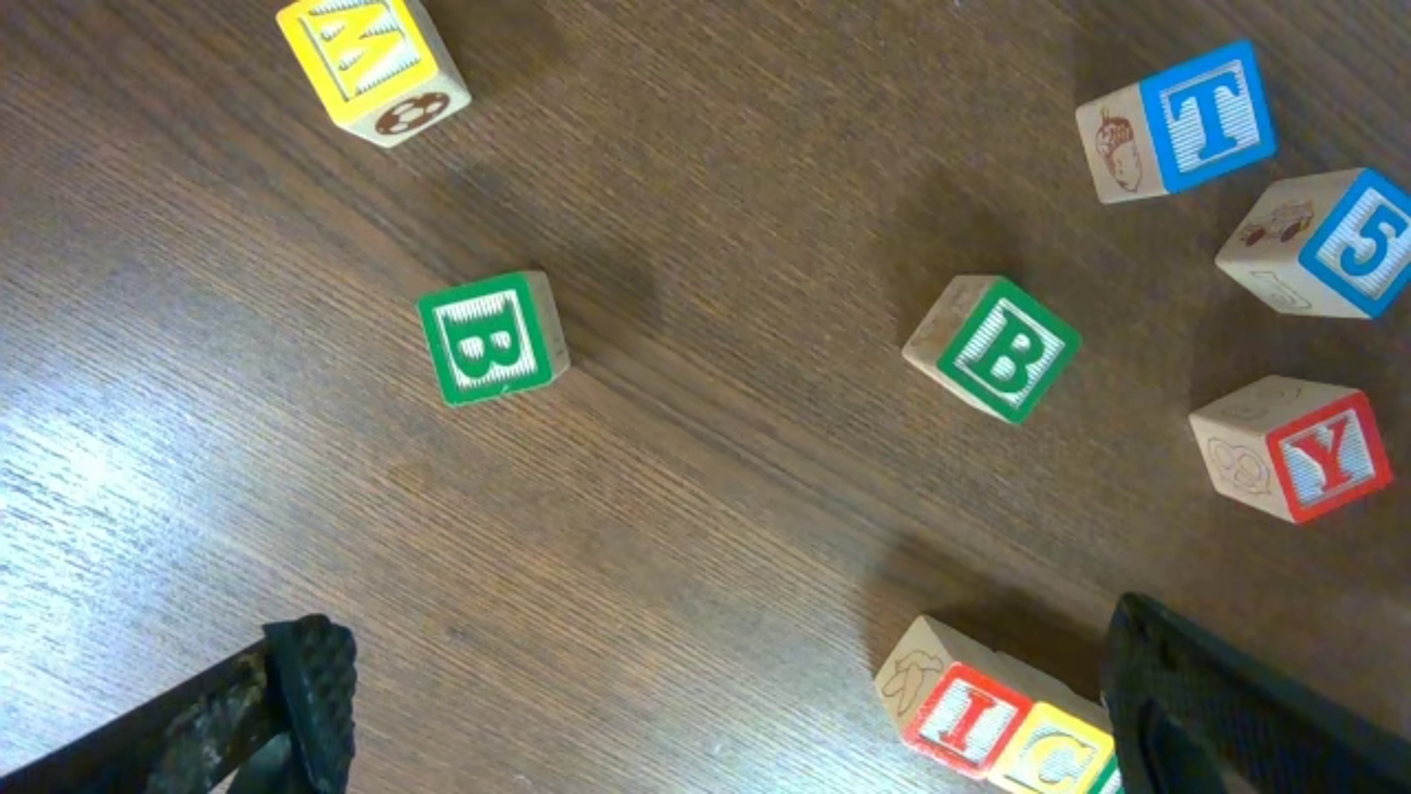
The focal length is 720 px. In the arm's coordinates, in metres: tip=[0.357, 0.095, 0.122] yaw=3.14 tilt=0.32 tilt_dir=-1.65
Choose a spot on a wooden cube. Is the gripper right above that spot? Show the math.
Wooden cube: pixel (1286, 433)
Spot straight below the gripper: (691, 448)
Offset right in the image ≈ 0.167 m
Offset up in the image ≈ 0.010 m
Image right, in the arm's axes = (cos(yaw), sin(yaw)) = (cos(3.14), sin(3.14)) = (-1.000, 0.002)
Image up, in the arm's axes = (-sin(yaw), cos(yaw)) = (-0.002, -1.000)
Move = offset right * image right + offset up * image up = 0.167 * (-1.000, 0.002) + 0.010 * (-0.002, -1.000) = (-0.167, -0.010) m
Target = tip + move = (0.357, 0.095) + (-0.167, -0.010) = (0.190, 0.085) m
Distance to move = sqrt((-0.167)^2 + (-0.010)^2) = 0.167 m
Lined up (within 0.02 m)? 0.167 >= 0.02, so no
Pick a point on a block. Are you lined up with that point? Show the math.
Block: pixel (1173, 131)
Spot straight below the gripper: (691, 448)
Offset right in the image ≈ 0.125 m
Offset up in the image ≈ 0.091 m
Image right, in the arm's axes = (cos(yaw), sin(yaw)) = (cos(3.14), sin(3.14)) = (-1.000, 0.002)
Image up, in the arm's axes = (-sin(yaw), cos(yaw)) = (-0.002, -1.000)
Move = offset right * image right + offset up * image up = 0.125 * (-1.000, 0.002) + 0.091 * (-0.002, -1.000) = (-0.125, -0.091) m
Target = tip + move = (0.357, 0.095) + (-0.125, -0.091) = (0.232, 0.004) m
Distance to move = sqrt((-0.125)^2 + (-0.091)^2) = 0.155 m
Lined up (within 0.02 m)? 0.155 >= 0.02, so no
